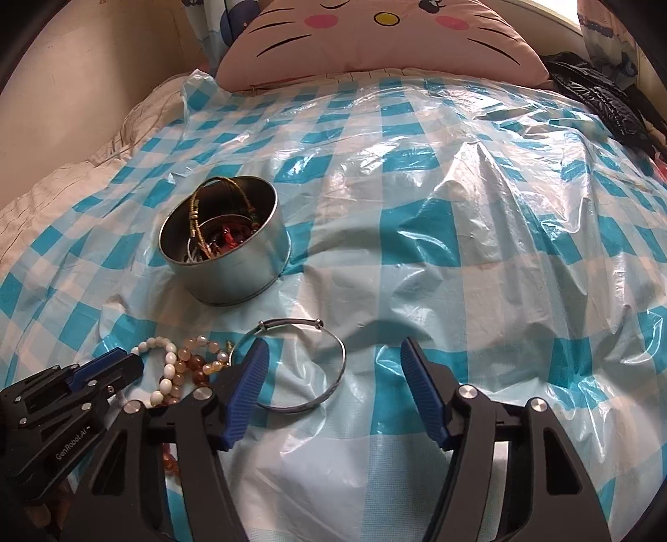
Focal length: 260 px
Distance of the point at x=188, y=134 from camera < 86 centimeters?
yes
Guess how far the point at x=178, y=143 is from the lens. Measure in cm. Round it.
43 centimeters
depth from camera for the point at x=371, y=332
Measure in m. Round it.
0.14 meters
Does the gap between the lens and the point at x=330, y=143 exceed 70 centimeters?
no
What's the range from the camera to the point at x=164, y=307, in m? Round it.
0.17 meters
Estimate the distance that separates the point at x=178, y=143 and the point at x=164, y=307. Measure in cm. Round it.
47 centimeters
